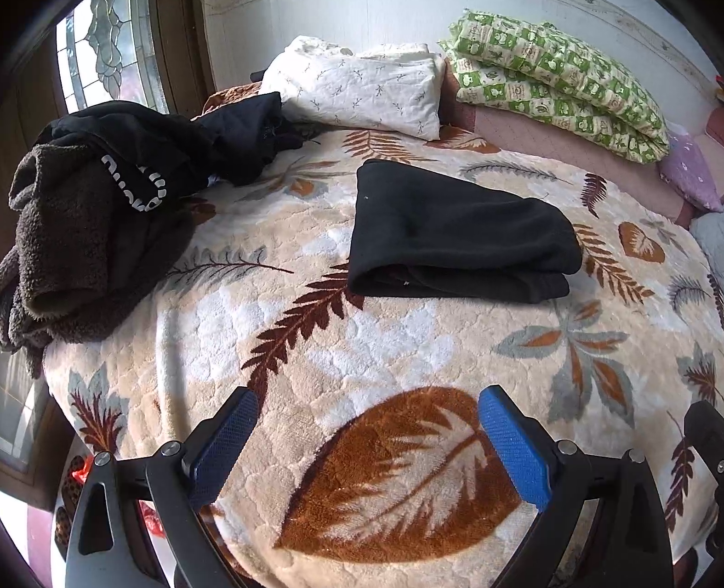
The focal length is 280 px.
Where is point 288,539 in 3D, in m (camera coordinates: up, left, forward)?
(-0.163, 0.051, 0.131)

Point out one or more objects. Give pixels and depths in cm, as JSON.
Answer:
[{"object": "blanket", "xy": [364, 353], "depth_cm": 21.6}, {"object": "folded pants", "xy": [460, 233], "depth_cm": 25.6}]

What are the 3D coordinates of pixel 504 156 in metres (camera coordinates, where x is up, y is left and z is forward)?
(0.292, -0.294, 0.489)

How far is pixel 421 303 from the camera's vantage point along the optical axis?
0.248 metres

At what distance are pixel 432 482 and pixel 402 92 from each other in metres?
0.596

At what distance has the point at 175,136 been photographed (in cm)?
24.7

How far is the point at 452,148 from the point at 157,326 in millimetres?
561

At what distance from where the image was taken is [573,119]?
377 millimetres

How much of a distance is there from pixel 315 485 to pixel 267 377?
0.088 m

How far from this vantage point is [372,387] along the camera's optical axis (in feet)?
0.651

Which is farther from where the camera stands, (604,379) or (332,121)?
(332,121)

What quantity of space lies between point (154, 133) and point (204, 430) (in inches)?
12.78

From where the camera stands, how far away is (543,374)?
202mm

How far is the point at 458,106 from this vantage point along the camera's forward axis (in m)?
0.506

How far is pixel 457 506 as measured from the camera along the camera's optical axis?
0.143m

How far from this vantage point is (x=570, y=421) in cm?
17.2

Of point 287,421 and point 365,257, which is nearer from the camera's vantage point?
point 287,421

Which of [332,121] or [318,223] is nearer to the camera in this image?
[318,223]
